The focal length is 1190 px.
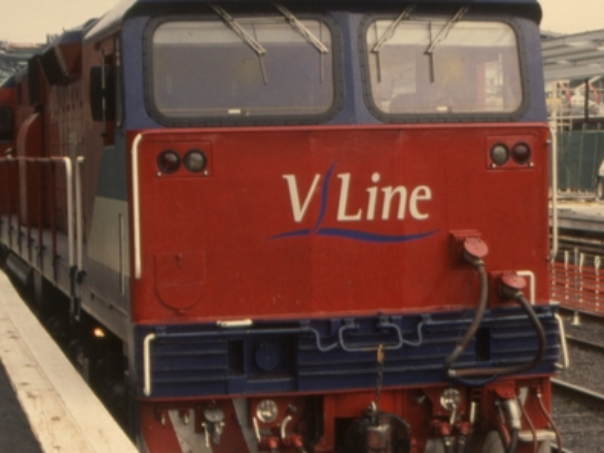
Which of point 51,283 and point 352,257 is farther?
point 51,283

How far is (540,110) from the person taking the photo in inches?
281

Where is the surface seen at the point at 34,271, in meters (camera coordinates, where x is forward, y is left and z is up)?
(12.61, 2.86, -0.48)

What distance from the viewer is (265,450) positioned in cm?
659

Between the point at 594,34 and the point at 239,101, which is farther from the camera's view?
the point at 594,34

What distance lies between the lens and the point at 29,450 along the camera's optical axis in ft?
20.6

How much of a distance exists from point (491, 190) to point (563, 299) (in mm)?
13301

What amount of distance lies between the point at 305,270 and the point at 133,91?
1360mm

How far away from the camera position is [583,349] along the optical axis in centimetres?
1565

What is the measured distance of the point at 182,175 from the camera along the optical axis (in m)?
6.45

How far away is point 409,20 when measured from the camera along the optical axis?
691 centimetres

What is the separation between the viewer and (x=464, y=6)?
23.0 ft

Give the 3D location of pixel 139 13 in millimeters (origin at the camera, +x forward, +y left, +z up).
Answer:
(6540, 895, 1178)

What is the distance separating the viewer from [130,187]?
6.41 metres

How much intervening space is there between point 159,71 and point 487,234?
2095 mm

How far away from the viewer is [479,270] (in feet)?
21.9

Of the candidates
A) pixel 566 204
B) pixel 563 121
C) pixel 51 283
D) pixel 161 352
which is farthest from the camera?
pixel 563 121

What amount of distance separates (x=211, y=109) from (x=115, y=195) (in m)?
0.86

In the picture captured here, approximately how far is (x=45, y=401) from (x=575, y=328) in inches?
474

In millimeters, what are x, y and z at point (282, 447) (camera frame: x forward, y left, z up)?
(6594, 111, -1229)

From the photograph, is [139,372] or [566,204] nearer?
[139,372]

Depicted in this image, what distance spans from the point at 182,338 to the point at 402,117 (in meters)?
1.78

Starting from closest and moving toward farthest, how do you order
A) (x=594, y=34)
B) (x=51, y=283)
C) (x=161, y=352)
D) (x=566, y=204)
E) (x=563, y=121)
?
1. (x=161, y=352)
2. (x=51, y=283)
3. (x=594, y=34)
4. (x=566, y=204)
5. (x=563, y=121)
